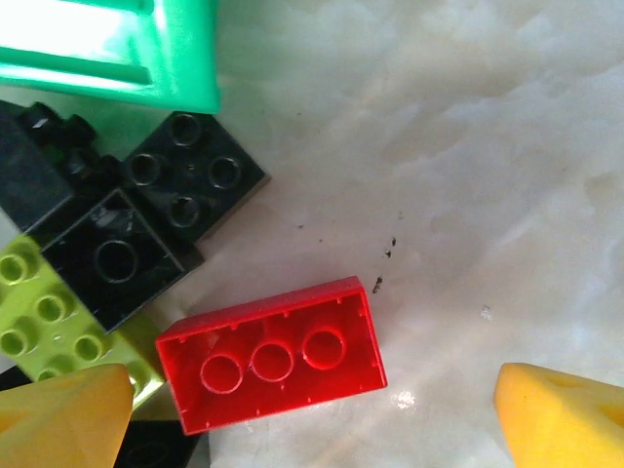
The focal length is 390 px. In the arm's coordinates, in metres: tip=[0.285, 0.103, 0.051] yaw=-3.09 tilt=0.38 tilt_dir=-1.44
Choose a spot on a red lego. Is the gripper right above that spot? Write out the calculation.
Red lego: at (273, 353)
Going straight down, the gripper lands at: (316, 349)
Offset right in the image ≈ -0.013 m
Offset up in the image ≈ -0.002 m
Image right, in the arm's axes = (cos(yaw), sin(yaw)) = (cos(-3.09), sin(-3.09)) = (-0.999, -0.052)
Image up, in the arm's axes = (-sin(yaw), cos(yaw)) = (0.052, -0.999)
Move = offset right * image right + offset up * image up = -0.013 * (-0.999, -0.052) + (-0.002) * (0.052, -0.999) = (0.013, 0.003) m
Goal = tip + move = (0.285, 0.103) + (0.013, 0.003) = (0.298, 0.106) m
Distance to move = sqrt(0.013^2 + 0.003^2) = 0.013 m
Lined up (within 0.02 m)? 0.013 < 0.02, so yes
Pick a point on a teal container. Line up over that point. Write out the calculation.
Teal container: at (146, 49)
Going straight down, the gripper lands at: (316, 349)
Offset right in the image ≈ -0.038 m
Offset up in the image ≈ 0.080 m
Image right, in the arm's axes = (cos(yaw), sin(yaw)) = (cos(-3.09), sin(-3.09)) = (-0.999, -0.052)
Image up, in the arm's axes = (-sin(yaw), cos(yaw)) = (0.052, -0.999)
Move = offset right * image right + offset up * image up = -0.038 * (-0.999, -0.052) + 0.080 * (0.052, -0.999) = (0.042, -0.078) m
Goal = tip + move = (0.285, 0.103) + (0.042, -0.078) = (0.327, 0.025) m
Distance to move = sqrt(0.042^2 + (-0.078)^2) = 0.089 m
Lined up already (within 0.02 m)? 0.089 >= 0.02, so no
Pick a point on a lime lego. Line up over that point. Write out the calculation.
Lime lego: at (49, 322)
Going straight down, the gripper lands at: (316, 349)
Offset right in the image ≈ -0.079 m
Offset up in the image ≈ 0.010 m
Image right, in the arm's axes = (cos(yaw), sin(yaw)) = (cos(-3.09), sin(-3.09)) = (-0.999, -0.052)
Image up, in the arm's axes = (-sin(yaw), cos(yaw)) = (0.052, -0.999)
Move = offset right * image right + offset up * image up = -0.079 * (-0.999, -0.052) + 0.010 * (0.052, -0.999) = (0.079, -0.006) m
Goal = tip + move = (0.285, 0.103) + (0.079, -0.006) = (0.364, 0.097) m
Distance to move = sqrt(0.079^2 + (-0.006)^2) = 0.079 m
Lined up already (within 0.02 m)? 0.079 >= 0.02, so no
